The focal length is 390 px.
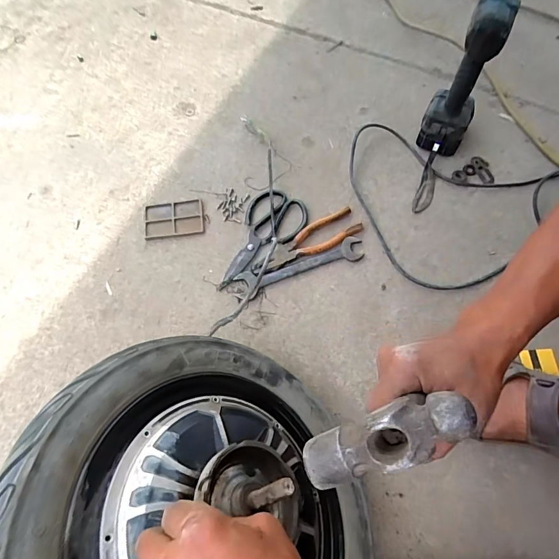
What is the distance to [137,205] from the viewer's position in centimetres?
66.1

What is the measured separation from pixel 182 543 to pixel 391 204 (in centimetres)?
56.3

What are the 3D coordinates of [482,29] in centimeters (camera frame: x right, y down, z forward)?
(25.4, -31.3, 46.5)

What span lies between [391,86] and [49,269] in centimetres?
67.0

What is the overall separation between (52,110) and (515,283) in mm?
811

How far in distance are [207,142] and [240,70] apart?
0.561 ft

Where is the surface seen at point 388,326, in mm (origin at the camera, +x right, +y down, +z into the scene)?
(165, 71, 579)

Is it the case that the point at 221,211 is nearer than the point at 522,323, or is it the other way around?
the point at 522,323

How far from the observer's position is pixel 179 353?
0.411m

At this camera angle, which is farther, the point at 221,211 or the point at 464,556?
the point at 221,211

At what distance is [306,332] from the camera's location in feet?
1.897

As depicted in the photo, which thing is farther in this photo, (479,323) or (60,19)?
(60,19)

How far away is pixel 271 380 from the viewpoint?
46.9cm

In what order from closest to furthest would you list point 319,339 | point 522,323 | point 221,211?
point 522,323
point 319,339
point 221,211

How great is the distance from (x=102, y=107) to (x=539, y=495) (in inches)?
36.26

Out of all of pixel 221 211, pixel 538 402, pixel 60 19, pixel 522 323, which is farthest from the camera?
pixel 60 19

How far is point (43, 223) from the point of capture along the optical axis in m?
0.647

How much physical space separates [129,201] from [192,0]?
0.461m

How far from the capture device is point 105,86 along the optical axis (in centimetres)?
74.6

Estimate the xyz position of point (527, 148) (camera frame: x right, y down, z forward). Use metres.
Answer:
(0.440, -0.233, 0.665)

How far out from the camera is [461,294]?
590 mm

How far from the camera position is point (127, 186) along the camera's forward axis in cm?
67.6

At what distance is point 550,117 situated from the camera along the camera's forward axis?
0.687 meters
